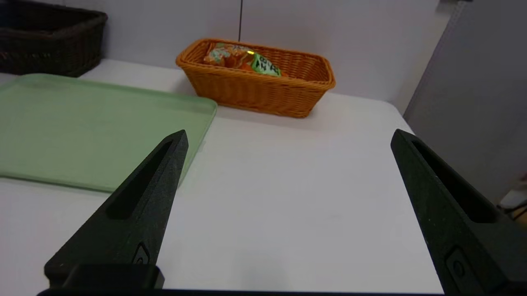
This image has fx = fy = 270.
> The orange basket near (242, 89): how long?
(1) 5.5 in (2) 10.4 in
2
